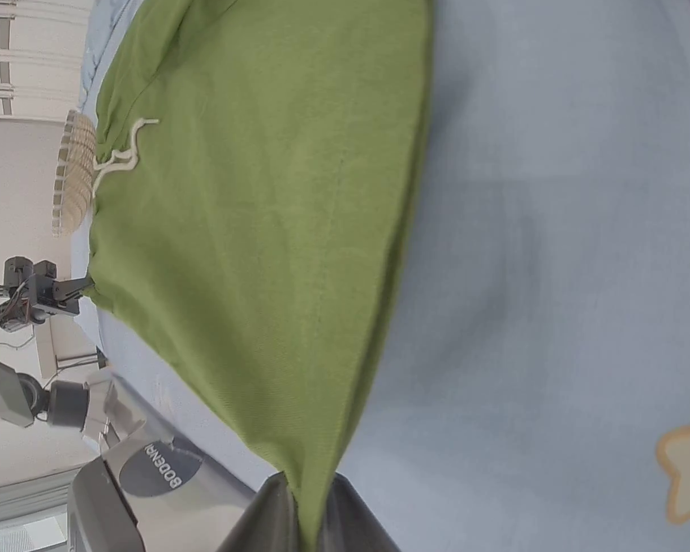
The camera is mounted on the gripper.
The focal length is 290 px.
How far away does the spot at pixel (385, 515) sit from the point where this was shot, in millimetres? 95 mm.
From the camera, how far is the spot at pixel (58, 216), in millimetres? 400 mm.
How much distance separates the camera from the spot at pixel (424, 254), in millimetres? 93 mm.
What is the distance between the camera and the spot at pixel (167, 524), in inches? 4.9 in.
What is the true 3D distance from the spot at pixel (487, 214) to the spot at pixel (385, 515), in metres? 0.115 m.
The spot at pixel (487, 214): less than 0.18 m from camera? Yes.
